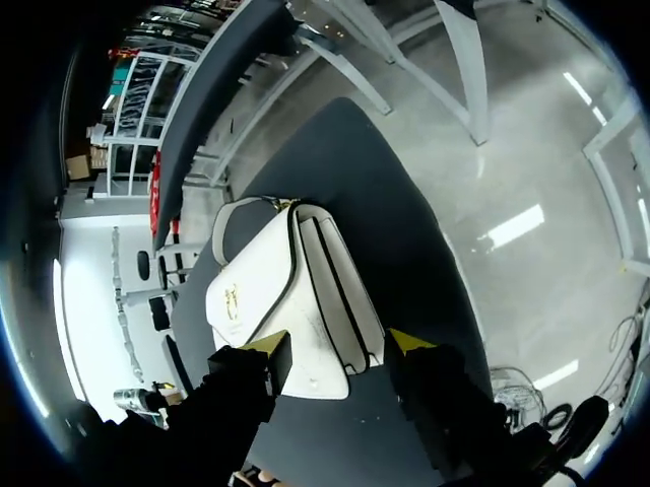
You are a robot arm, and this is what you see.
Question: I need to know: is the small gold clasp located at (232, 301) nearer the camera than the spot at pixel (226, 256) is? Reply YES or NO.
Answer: YES

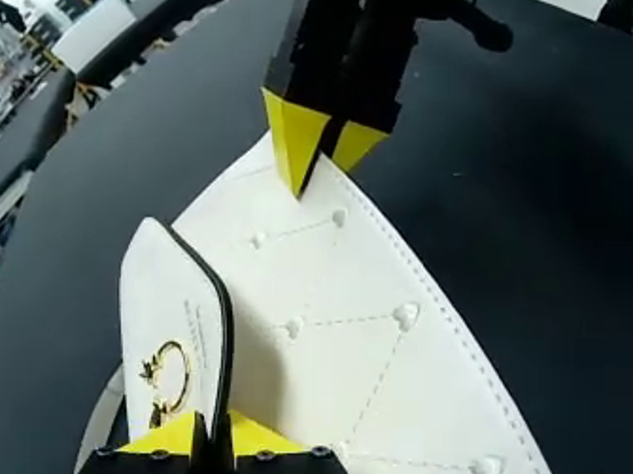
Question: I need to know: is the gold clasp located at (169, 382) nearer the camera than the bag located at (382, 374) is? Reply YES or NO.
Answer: NO

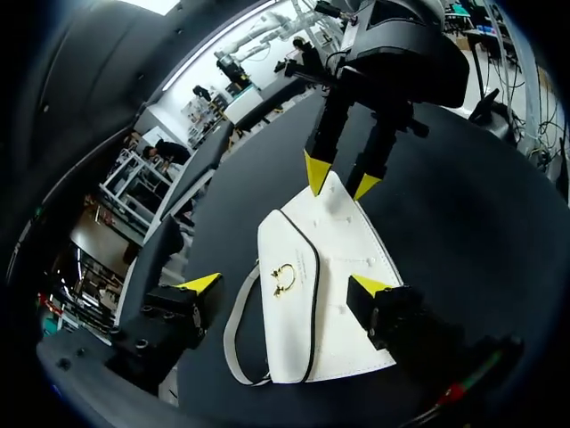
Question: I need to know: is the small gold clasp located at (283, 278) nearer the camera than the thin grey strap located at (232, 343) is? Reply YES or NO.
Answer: YES

